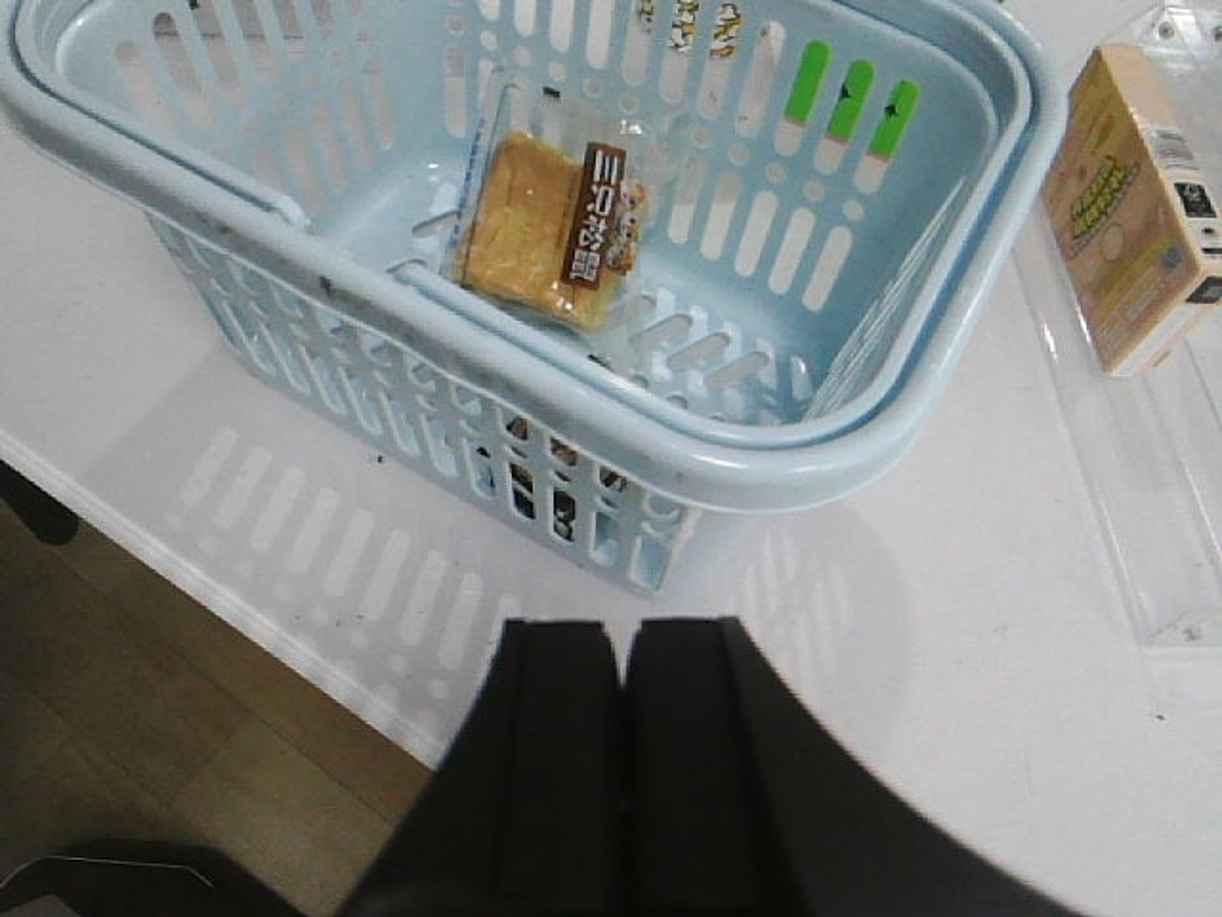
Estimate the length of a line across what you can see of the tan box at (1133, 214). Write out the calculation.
Physical size ≈ 15.6 cm
Edges: (1084, 69), (1177, 342)
Apparent size = √((1177 - 1084)² + (342 - 69)²) = 288 px
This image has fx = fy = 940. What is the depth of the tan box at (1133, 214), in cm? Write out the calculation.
Distance from the camera = focal length · physical size / apparent size = 940 · 15.6 / 288 = 50.9 cm
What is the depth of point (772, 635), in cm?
40.7
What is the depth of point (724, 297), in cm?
48.3
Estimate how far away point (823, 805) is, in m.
0.08
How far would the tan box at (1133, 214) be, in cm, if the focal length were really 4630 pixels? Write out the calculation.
Distance from the camera = focal length · physical size / apparent size = 4630 · 15.6 / 288 = 250.8 cm
